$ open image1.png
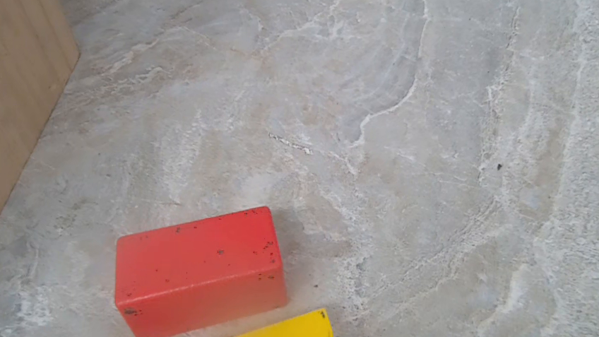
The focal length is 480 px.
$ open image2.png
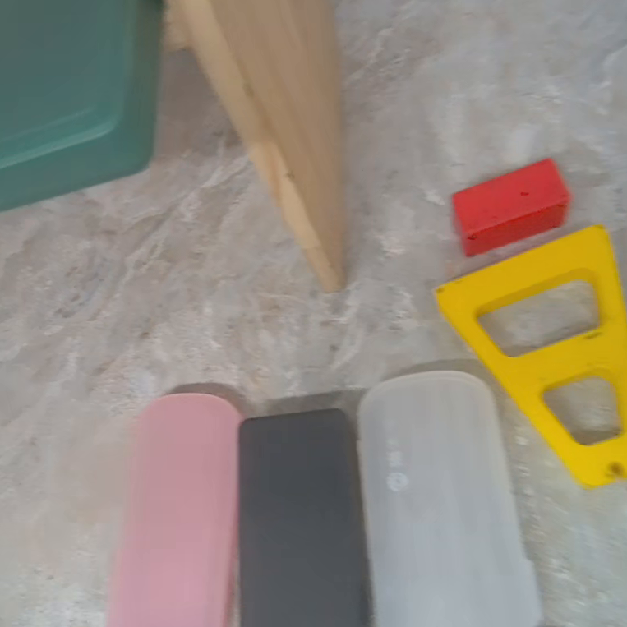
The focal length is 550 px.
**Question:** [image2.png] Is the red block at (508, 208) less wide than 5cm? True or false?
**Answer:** true

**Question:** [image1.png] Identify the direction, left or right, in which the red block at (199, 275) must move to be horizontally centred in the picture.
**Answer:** right

